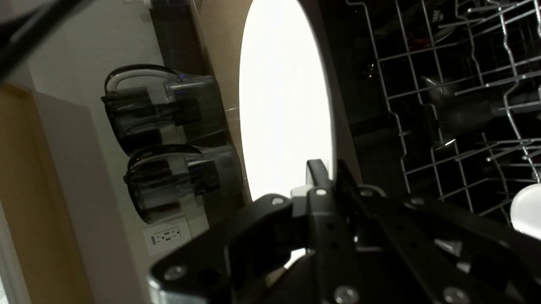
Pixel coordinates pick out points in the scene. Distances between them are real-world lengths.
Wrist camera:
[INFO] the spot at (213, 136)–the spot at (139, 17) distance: 39.9 centimetres.
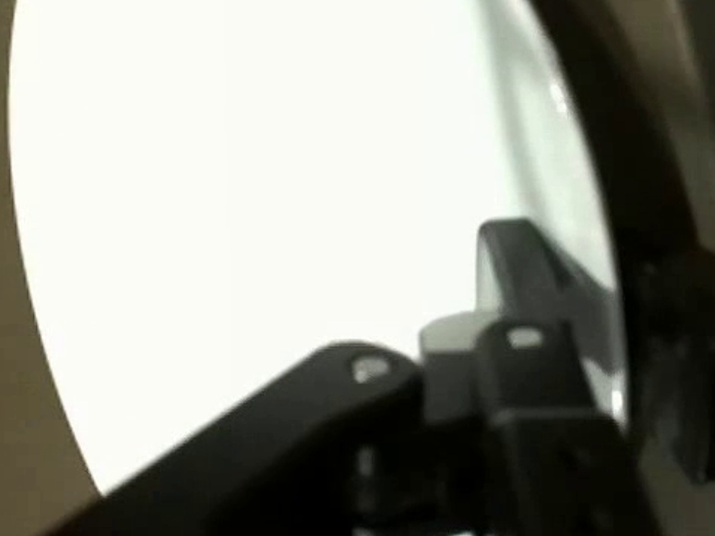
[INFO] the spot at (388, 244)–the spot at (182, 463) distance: 11.0 centimetres.
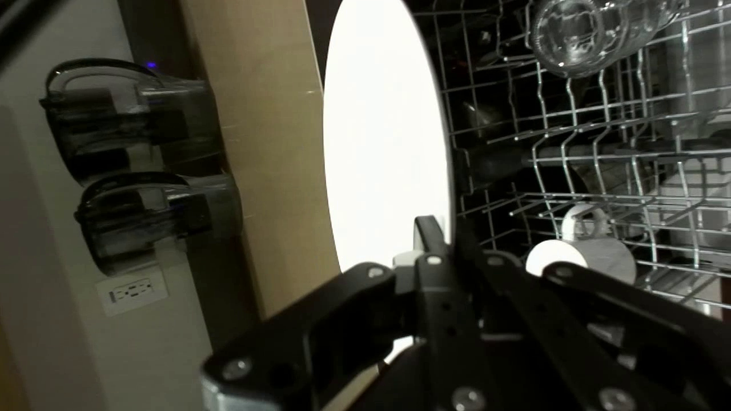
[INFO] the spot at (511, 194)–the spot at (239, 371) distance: 58.4 centimetres.
